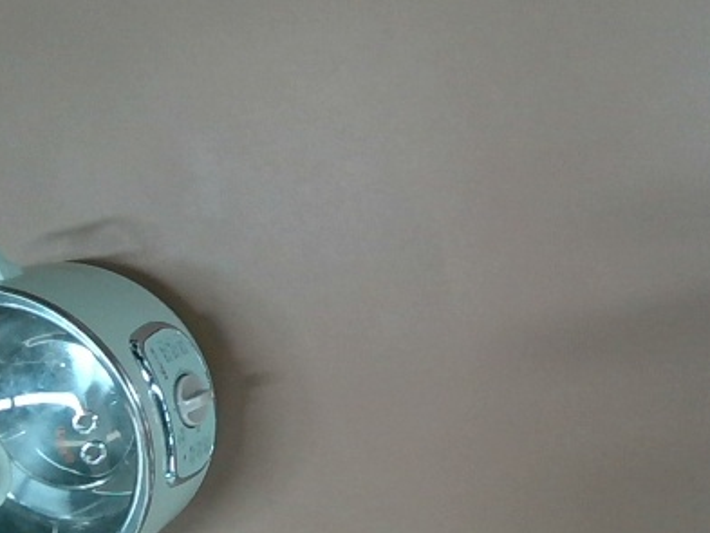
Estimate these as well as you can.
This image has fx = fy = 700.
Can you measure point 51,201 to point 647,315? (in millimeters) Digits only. 513
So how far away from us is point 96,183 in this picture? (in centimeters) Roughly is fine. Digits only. 62
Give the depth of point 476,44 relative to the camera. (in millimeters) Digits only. 556
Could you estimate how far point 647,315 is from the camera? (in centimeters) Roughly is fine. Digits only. 55
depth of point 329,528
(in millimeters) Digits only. 615
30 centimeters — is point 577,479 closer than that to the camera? no
